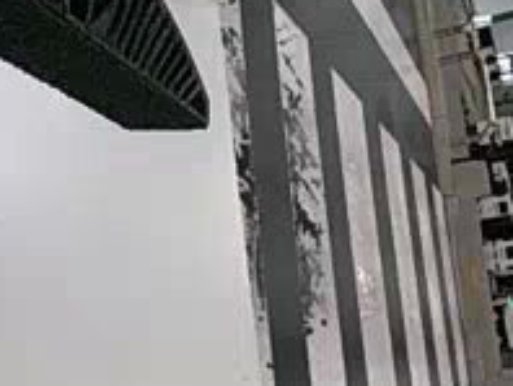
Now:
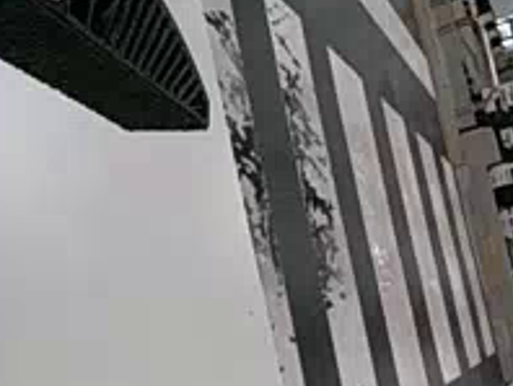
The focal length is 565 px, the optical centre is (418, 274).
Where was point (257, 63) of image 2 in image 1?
[260, 83]
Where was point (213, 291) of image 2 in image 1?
[209, 359]
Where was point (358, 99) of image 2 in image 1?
[357, 121]
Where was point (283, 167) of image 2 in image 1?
[277, 188]
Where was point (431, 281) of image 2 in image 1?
[412, 310]
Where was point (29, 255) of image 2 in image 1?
[21, 335]
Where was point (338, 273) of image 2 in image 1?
[321, 299]
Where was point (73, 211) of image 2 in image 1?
[72, 281]
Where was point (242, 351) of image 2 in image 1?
out of view
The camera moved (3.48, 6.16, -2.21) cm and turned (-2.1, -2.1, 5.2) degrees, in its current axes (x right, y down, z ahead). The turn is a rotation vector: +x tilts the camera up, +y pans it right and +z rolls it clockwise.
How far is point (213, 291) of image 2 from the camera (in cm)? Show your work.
Match in image 1: (209, 359)
Lens distortion: small
With the camera's turn undone = (209, 359) rotated by (2.1, 2.1, -5.2) degrees = (241, 354)
Parallax in y = 354 − 291 = 63 px
Pixels from centre = 354 − 274 = 80 px
Depth = (focal length × move down − pixels from centre × move ahead) ÷ parallax = (565 × 6.16 − 80 × (-2.21)) ÷ 63 = (3480.4 − (-176.8)) ÷ 63 = 3657.2 ÷ 63 = 58.1 cm
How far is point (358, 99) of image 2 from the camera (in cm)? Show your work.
Match in image 1: (357, 121)
Lens distortion: small
With the camera's turn undone = (357, 121) rotated by (2.1, 2.1, -5.2) degrees = (363, 104)
Parallax in x = 363 − 358 = 5 px, too small to triangulate
Depth by eye ≈ 377.3 cm
